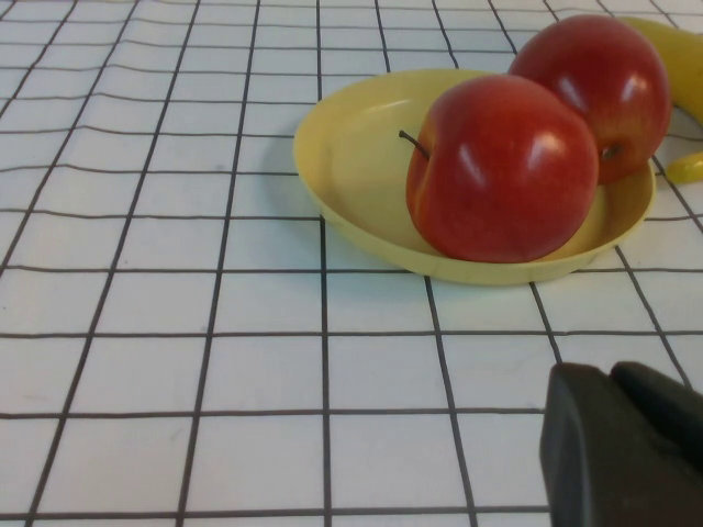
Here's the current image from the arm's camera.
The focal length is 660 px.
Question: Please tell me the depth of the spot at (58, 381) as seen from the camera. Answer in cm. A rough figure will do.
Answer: It's about 26 cm away.

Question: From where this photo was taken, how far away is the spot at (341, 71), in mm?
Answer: Depth: 453 mm.

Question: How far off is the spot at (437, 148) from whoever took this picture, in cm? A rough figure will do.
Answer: Estimated at 27 cm.

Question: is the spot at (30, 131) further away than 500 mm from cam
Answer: nope

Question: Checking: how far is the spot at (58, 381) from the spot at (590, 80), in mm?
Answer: Approximately 258 mm.

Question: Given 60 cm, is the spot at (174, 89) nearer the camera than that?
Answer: yep

